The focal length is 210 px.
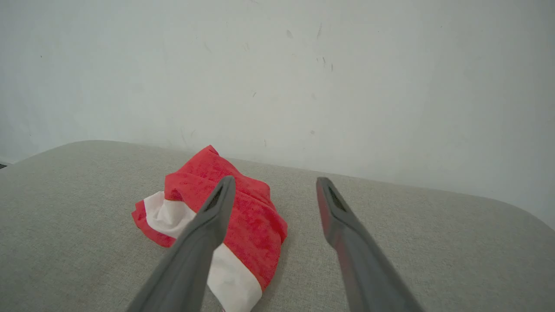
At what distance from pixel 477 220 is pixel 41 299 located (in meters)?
0.550

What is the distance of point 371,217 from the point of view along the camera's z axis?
306 mm

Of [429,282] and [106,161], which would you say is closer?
[429,282]

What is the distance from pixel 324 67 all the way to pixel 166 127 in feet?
1.640

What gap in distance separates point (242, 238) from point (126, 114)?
69.3cm

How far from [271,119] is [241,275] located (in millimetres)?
420

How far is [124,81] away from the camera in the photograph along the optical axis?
62.6 cm

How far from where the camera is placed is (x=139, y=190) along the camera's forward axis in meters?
0.334

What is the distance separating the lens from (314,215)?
30.1 cm

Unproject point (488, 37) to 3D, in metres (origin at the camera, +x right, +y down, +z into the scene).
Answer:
(0.384, -0.212, 0.361)

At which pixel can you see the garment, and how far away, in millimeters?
(251, 217), 221 millimeters

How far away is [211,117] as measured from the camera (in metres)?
0.601

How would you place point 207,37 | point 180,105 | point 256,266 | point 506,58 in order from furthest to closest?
point 180,105
point 207,37
point 506,58
point 256,266

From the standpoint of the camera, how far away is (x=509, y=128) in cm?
41.4

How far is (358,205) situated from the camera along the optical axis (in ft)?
1.083

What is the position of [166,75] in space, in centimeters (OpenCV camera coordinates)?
(-29.7, -22.0, 57.9)

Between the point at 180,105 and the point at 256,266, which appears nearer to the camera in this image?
the point at 256,266

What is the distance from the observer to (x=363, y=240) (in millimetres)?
70
